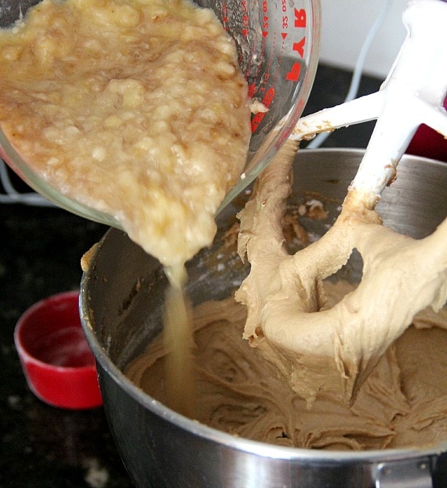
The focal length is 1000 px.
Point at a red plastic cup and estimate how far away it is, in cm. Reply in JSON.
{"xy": [58, 354], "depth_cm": 68.5}
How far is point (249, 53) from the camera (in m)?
0.545
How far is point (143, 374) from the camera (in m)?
0.622
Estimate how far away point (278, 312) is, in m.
0.509
